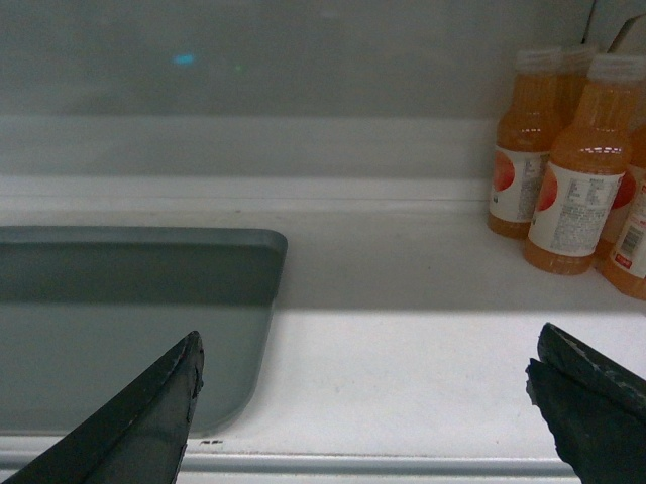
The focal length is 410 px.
The spot at pixel (236, 462) is how far from the spot at pixel (408, 227) in meters? Number only.
=> 0.339
Distance from camera: which is greater, the spot at pixel (135, 433) or the spot at pixel (236, 462)?
=> spot at pixel (236, 462)
Estimate how far from the lens the spot at pixel (461, 213) is. I need it in meters. Number only.
=> 0.529
